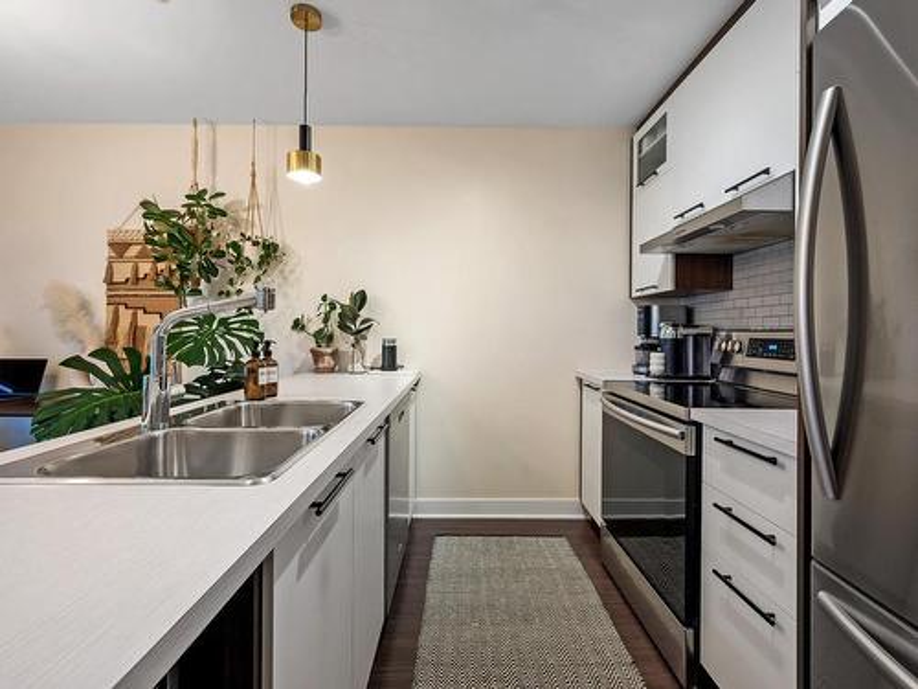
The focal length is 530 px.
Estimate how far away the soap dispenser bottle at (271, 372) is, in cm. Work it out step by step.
Edges: (268, 339), (273, 397)
Actual span ~ 20.6 cm
Span in the image = sqrt((273 - 268)**2 + (397 - 339)**2) = 58 px
Depth = focal length * actual span / span in the image = 530 * 20.6 / 58 = 188.2 cm
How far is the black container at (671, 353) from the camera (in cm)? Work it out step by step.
Edges: (671, 324), (673, 377)
Actual span ~ 27.4 cm
Span in the image = sqrt((673 - 671)**2 + (377 - 324)**2) = 53 px
Depth = focal length * actual span / span in the image = 530 * 27.4 / 53 = 274.0 cm
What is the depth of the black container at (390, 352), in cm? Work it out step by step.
Edges: (389, 337), (389, 371)
Actual span ~ 19.6 cm
Span in the image = 371 - 337 = 34 px
Depth = focal length * actual span / span in the image = 530 * 19.6 / 34 = 305.5 cm
